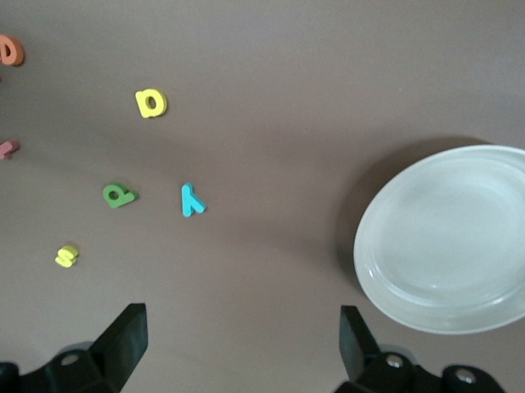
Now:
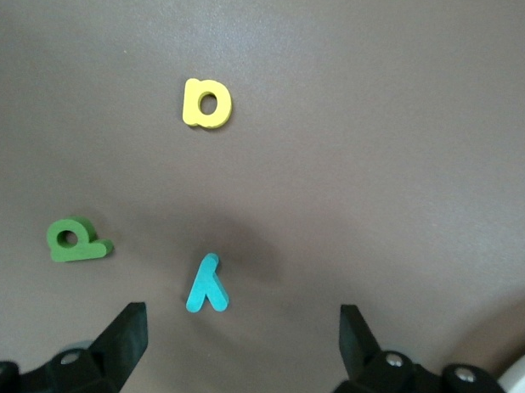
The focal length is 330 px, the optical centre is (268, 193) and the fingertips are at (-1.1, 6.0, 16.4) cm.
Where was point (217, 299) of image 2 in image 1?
[197, 207]
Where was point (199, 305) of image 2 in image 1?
[189, 212]
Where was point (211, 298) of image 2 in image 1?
[194, 207]
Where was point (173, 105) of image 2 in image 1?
[134, 109]
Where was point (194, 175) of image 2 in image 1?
[161, 143]
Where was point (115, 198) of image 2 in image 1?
[128, 167]
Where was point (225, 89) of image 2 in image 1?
[157, 92]
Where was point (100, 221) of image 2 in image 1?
[126, 182]
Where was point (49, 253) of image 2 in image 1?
[108, 204]
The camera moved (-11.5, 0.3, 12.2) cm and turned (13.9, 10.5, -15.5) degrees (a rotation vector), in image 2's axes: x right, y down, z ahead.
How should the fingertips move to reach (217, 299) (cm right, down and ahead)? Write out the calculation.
In image 1: (197, 207)
Lens distortion: small
Without the rotation = (197, 207) rotated by (-13.9, -10.5, 15.5) degrees = (114, 262)
Shift in x = 114 - 217 = -103 px
Pixels from centre = 114 - 268 = -154 px
Depth = (focal length * move right - pixels from centre * move ahead) / shift = (330 * (-11.5) - (-154) * 12.2) / (-103) = (-3795 - (-1878.8)) / (-103) = -1916.2 / (-103) = 18.6 cm
Right of the camera = (x - centre x) * depth / focal length = (217 - 268) * 18.6 / 330 = -2.9 cm
Down from the camera = (y - centre y) * depth / focal length = (299 - 193) * 18.6 / 330 = 6.0 cm
From the fingertips = (right, down, depth) - fingertips = (-2.9, 6.0, 18.6) - (-1.1, 6.0, 16.4) = (-1.8, 0.0, 2.2) cm
If I closed now, would that point be between the fingertips? no
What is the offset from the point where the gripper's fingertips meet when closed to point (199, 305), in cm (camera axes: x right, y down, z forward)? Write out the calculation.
In image 1: (189, 212)
Lens distortion: small
Without the rotation = (189, 212) rotated by (-13.9, -10.5, 15.5) degrees = (103, 265)
Shift in x = 103 - 199 = -96 px
Pixels from centre = 103 - 268 = -165 px
Depth = (focal length * move right - pixels from centre * move ahead) / shift = (330 * (-11.5) - (-165) * 12.2) / (-96) = (-3795 - (-2013)) / (-96) = -1782 / (-96) = 18.6 cm
Right of the camera = (x - centre x) * depth / focal length = (199 - 268) * 18.6 / 330 = -3.9 cm
Down from the camera = (y - centre y) * depth / focal length = (305 - 193) * 18.6 / 330 = 6.3 cm
From the fingertips = (right, down, depth) - fingertips = (-3.9, 6.3, 18.6) - (-1.1, 6.0, 16.4) = (-2.8, 0.3, 2.2) cm
If I closed now, would that point be between the fingertips? no
